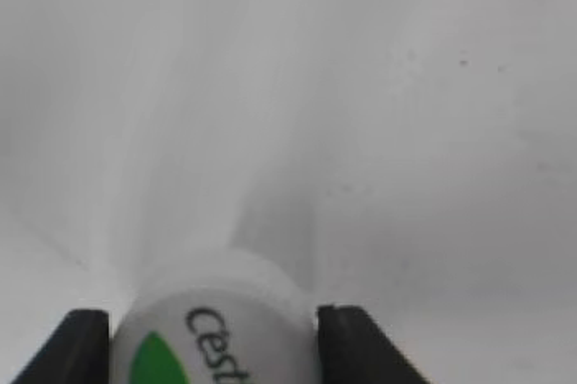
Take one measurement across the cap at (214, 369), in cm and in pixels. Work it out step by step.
True size ≈ 2.8 cm
Edges: (111, 369), (318, 369)
Apparent size = 318 − 111 = 207 px
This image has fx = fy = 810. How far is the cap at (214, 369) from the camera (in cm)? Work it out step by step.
Distance from the camera = focal length × true size ÷ apparent size = 810 × 2.8 ÷ 207 = 11.0 cm
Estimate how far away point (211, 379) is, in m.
0.11
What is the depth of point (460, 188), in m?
0.12
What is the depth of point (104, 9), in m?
0.12
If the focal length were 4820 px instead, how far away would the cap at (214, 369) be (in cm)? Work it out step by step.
Distance from the camera = focal length × true size ÷ apparent size = 4820 × 2.8 ÷ 207 = 65.2 cm
